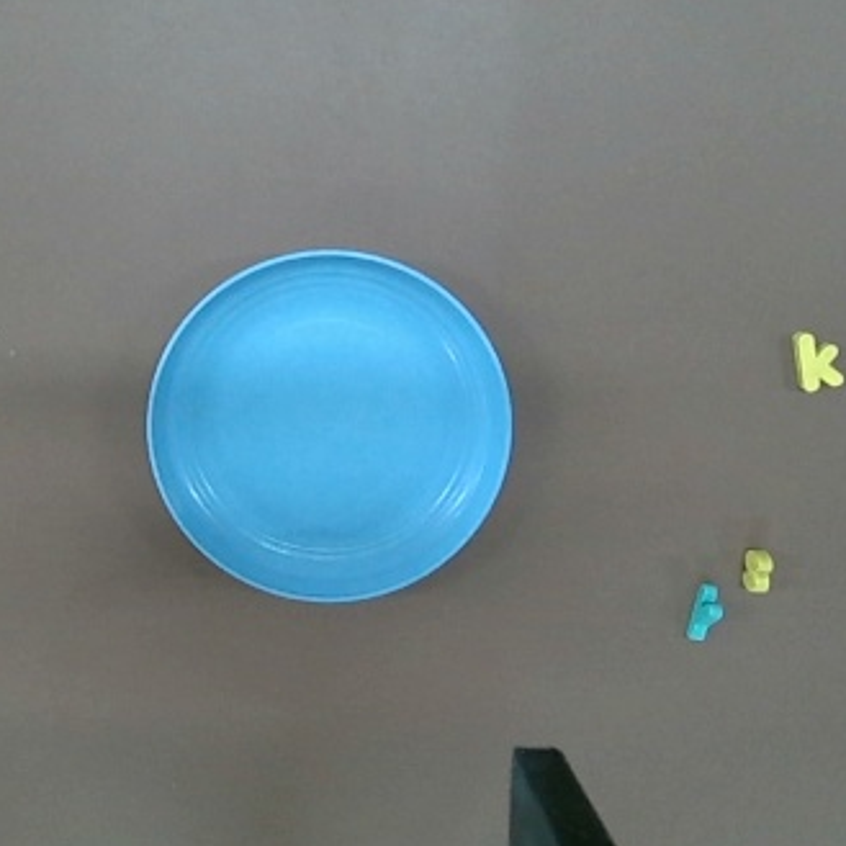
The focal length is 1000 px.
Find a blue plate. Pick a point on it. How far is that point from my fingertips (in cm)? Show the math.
Where the fingertips would meet: at (220, 771), depth ≈ 16.4 cm
Blue plate: at (330, 397), depth ≈ 55.6 cm
Ahead = object depth - fingertip depth = 55.6 - 16.4 = 39.2 cm
Right of the fingertips ≈ 3.7 cm
Down from the fingertips ≈ -6.1 cm
Distance = sqrt(ahead^2 + right^2 + down^2) = sqrt(39.2^2 + 3.7^2 + (-6.1)^2) = 39.8 cm
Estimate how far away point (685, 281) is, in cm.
54.1
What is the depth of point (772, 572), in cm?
57.7
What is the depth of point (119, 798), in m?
0.624
